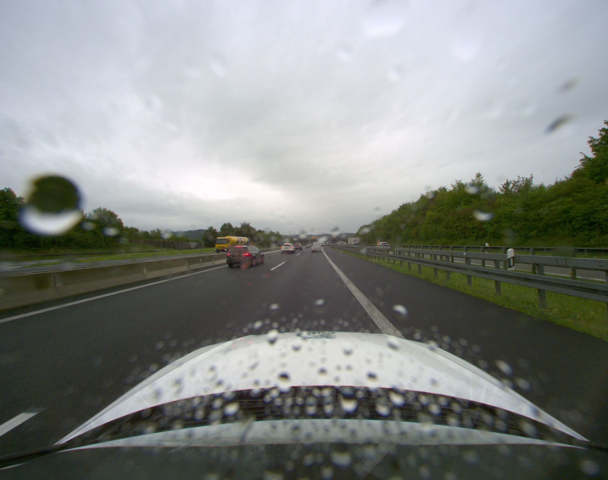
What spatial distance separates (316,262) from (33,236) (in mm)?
54250

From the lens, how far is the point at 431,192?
6199 cm

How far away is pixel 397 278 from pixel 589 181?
23512mm

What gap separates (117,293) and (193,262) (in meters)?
7.21

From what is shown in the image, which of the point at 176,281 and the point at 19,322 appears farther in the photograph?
the point at 176,281

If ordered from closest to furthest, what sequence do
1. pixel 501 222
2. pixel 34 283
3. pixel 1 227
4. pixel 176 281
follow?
pixel 34 283 < pixel 176 281 < pixel 501 222 < pixel 1 227

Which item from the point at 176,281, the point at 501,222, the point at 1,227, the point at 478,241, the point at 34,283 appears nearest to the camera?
the point at 34,283

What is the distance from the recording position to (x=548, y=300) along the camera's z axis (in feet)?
19.9

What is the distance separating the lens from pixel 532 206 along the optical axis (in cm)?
2446

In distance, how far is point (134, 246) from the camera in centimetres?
7599

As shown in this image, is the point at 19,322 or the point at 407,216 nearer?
the point at 19,322

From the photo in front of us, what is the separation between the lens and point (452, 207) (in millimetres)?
42228

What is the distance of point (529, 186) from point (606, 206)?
881 centimetres

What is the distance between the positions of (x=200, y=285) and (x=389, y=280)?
24.1ft

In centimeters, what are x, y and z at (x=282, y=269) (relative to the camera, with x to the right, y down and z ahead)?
(-121, 177, 1410)

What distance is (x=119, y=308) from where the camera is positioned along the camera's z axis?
6002 mm

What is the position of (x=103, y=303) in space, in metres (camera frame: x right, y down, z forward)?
(-5.35, 1.70, 6.56)

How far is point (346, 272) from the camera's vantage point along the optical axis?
40.8ft

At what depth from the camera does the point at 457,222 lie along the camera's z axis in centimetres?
3666

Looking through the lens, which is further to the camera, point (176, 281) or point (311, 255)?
point (311, 255)

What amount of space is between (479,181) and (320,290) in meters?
42.5

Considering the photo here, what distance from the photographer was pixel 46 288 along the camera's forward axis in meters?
6.96

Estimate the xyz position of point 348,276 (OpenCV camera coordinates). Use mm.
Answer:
(2058, 1659, 10824)
